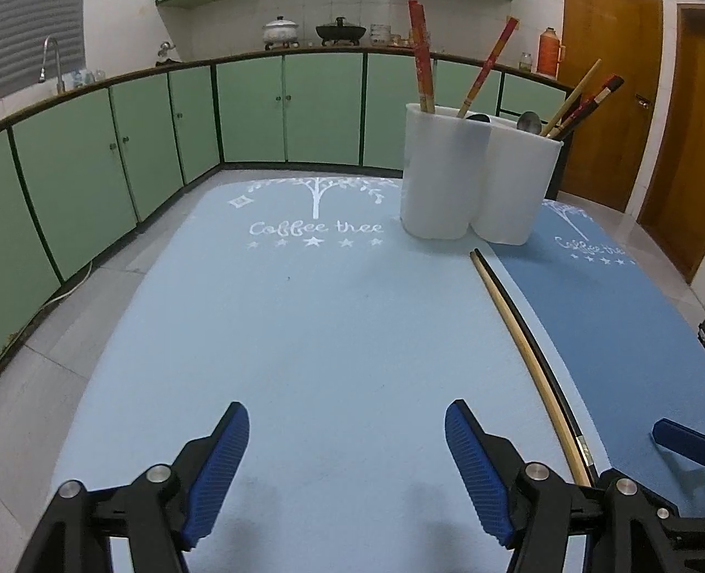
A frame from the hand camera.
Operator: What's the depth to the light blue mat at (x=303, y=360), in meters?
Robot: 0.20
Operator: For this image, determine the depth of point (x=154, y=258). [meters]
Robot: 1.22
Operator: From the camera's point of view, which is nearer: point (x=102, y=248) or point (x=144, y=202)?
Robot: point (x=102, y=248)
